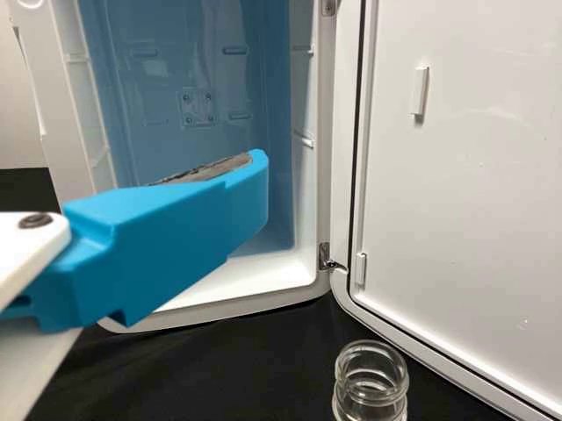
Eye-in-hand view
1. How far from the camera would you say the surface at x=357, y=51 is? Answer in centimeters.
32.2 cm.
2. Would the surface at x=281, y=217 be more than 30 cm from the camera in this shot? Yes or no?
Yes.
3. How much distance separates the camera from the surface at x=424, y=89? Answer in centimeters.
28.8 cm.
4. Judging from the image, how far is the surface at x=424, y=89 from the surface at x=267, y=46? Answer in centimeters.
28.1 cm.
5. Let me know whether the surface at x=32, y=160 is farther from the camera than 80 cm. Yes or no?
Yes.
6. What depth would a depth sensor at the camera report for the surface at x=230, y=305? Answer in centimeters.
42.7 cm.
7. How far is the surface at x=32, y=160 away from the surface at x=230, y=305? Answer in centimeters.
101.3 cm.
8. The surface at x=357, y=51 is how far from the surface at x=397, y=278? Answer in centimeters.
20.5 cm.
